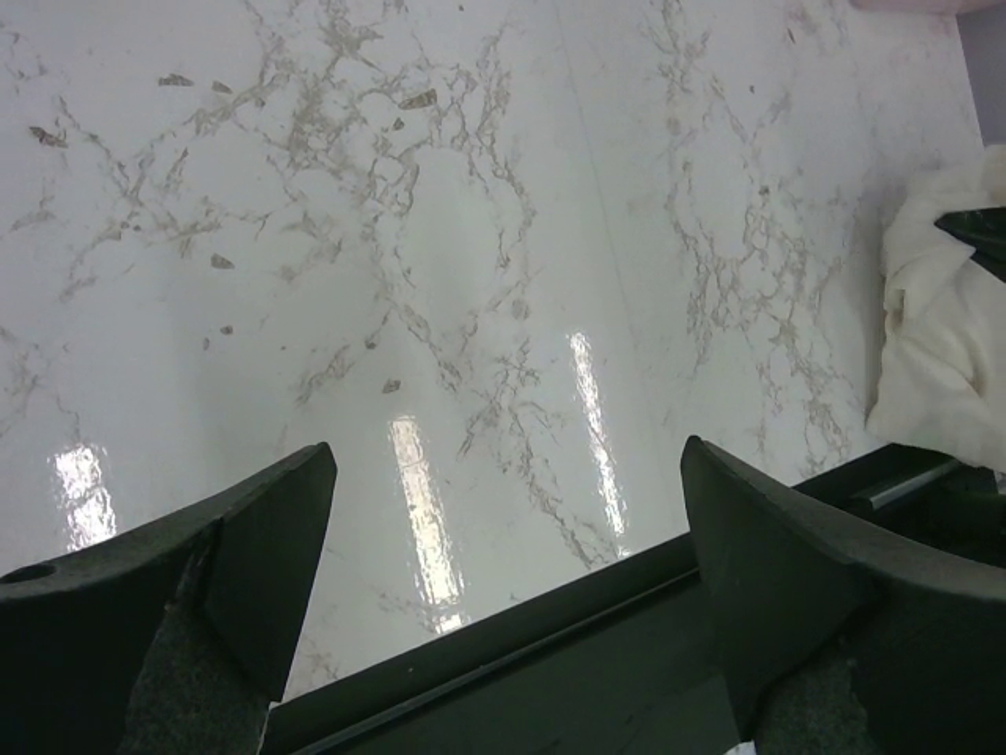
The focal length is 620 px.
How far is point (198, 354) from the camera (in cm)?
29.3
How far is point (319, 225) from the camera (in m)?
0.325
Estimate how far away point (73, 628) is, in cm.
6.2
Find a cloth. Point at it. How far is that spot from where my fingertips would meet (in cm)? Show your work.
Where the fingertips would meet: pixel (504, 457), depth ~ 14.9 cm
Cloth: pixel (940, 392), depth ~ 51.0 cm
Forward = object depth - fingertip depth = 51.0 - 14.9 = 36.1 cm
Right of the fingertips ~ 36.1 cm
Down from the fingertips ~ -0.8 cm
Straight-line distance = sqrt(forward**2 + right**2 + down**2) = sqrt(36.1**2 + 36.1**2 + (-0.8)**2) = 51.1 cm
